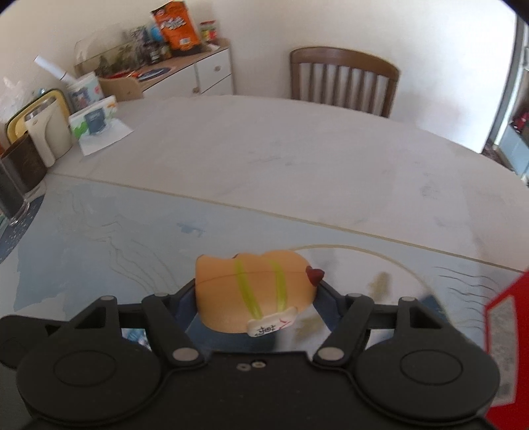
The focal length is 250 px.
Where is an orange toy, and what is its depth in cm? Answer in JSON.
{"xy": [252, 294], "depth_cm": 11.1}
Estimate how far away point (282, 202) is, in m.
0.268
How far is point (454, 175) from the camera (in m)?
0.293
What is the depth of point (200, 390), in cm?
4.4
